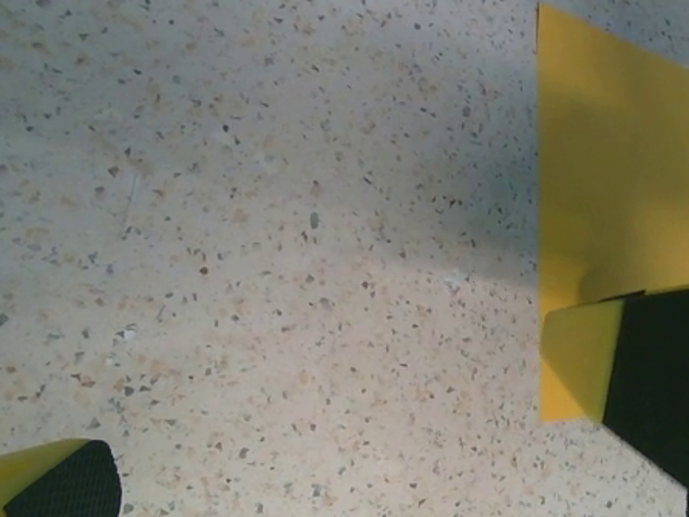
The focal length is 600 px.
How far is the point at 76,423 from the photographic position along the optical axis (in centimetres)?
16.8

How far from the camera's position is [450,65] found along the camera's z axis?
24.2cm

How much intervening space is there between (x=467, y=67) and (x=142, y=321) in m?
0.162

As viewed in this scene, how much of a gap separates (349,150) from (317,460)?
0.352 ft

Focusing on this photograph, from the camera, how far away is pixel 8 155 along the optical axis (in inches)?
6.46

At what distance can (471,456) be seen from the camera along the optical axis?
0.233 meters

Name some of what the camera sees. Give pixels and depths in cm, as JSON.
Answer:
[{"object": "paper", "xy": [641, 175], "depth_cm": 30.2}]

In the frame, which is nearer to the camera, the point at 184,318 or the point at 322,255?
the point at 184,318

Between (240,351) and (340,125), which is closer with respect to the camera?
(240,351)

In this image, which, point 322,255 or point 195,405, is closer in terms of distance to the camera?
point 195,405

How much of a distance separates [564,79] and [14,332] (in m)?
0.245

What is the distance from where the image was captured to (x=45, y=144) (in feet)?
0.553

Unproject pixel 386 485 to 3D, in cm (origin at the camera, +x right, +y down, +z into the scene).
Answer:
(1.5, 8.1, 21.4)

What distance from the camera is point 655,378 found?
0.153m

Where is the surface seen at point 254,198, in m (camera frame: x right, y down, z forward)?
(-0.029, -0.019, 0.197)

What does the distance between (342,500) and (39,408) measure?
3.89 inches

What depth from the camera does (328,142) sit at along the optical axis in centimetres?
21.2

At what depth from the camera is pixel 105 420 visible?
0.171m
